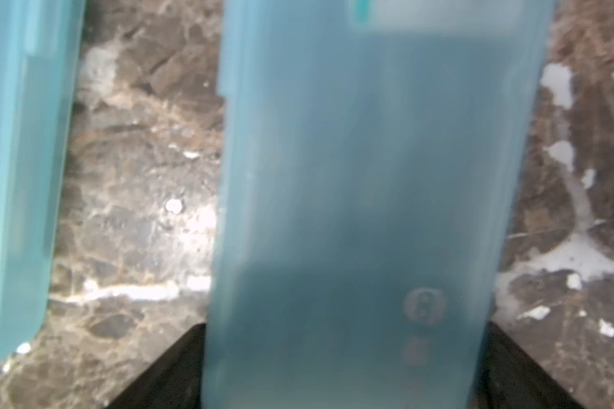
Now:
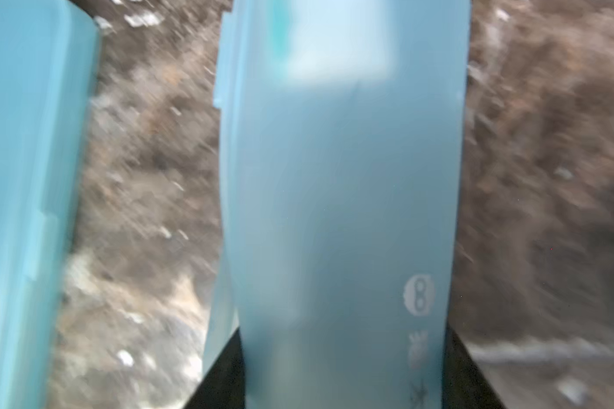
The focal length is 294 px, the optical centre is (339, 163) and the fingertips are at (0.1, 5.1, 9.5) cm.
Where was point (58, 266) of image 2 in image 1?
[71, 58]
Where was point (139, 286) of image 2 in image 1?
[193, 106]
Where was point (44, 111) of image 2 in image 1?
out of view
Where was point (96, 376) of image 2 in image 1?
[126, 217]
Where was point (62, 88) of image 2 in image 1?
out of view
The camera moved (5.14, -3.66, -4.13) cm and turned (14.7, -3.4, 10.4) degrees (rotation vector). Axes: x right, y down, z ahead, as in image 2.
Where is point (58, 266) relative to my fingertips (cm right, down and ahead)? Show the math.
Same point in image 1: (71, 58)
Lens distortion: small, but non-square pixels can throw off triangulation
Depth ~ 13.2 cm
Right of the camera ~ -12.7 cm
Down from the camera ~ 4.3 cm
Offset = (right, down, depth) - fingertips = (-12.7, 4.3, 13.2) - (0.1, 5.1, 9.5) = (-12.8, -0.8, 3.7) cm
Is that point where the fingertips would close? no
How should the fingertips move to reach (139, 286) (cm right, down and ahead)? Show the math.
Same point in image 1: (193, 106)
Lens distortion: small, but non-square pixels can throw off triangulation
Depth ~ 13.1 cm
Right of the camera ~ -9.0 cm
Down from the camera ~ 5.1 cm
Offset = (right, down, depth) - fingertips = (-9.0, 5.1, 13.1) - (0.1, 5.1, 9.5) = (-9.1, 0.0, 3.6) cm
Is that point where the fingertips would close? no
